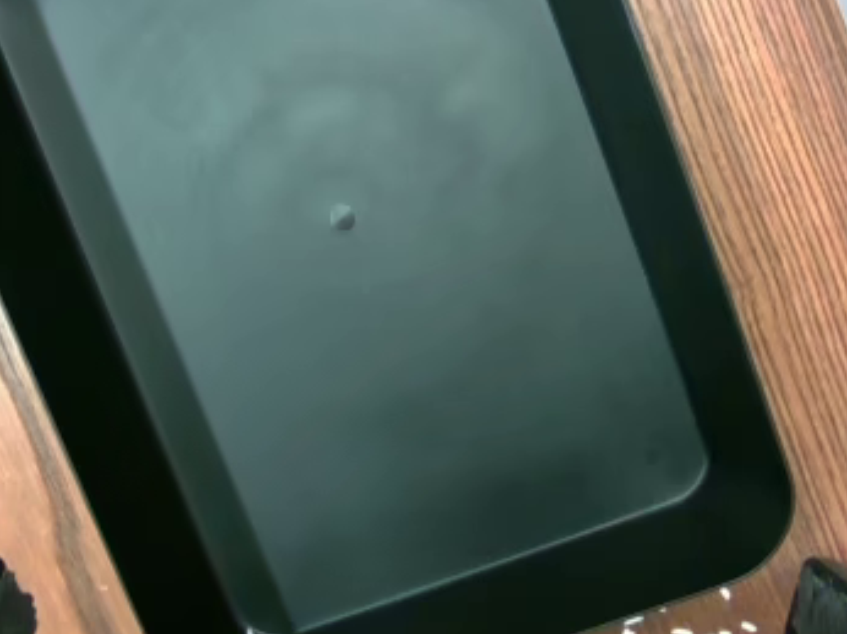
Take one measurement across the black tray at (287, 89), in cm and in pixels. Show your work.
Actual size ~ 19.3 cm
Edges: (17, 329), (653, 102)
Size in pixels = sqrt((653 - 17)**2 + (329 - 102)**2) = 675 px
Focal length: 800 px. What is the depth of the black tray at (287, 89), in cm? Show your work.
Depth = focal length * actual size / size in pixels = 800 * 19.3 / 675 = 22.9 cm
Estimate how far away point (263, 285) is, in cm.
25.9
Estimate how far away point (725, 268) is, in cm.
25.4
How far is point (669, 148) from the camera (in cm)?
21.5
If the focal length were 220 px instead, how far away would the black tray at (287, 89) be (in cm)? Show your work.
Depth = focal length * actual size / size in pixels = 220 * 19.3 / 675 = 6.3 cm
